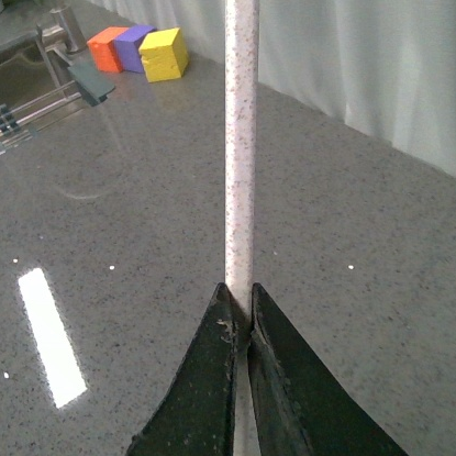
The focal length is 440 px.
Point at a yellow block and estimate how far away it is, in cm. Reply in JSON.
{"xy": [163, 49], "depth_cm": 68.2}
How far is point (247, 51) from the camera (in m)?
0.080
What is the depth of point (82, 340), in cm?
38.4
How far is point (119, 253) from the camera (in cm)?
45.4
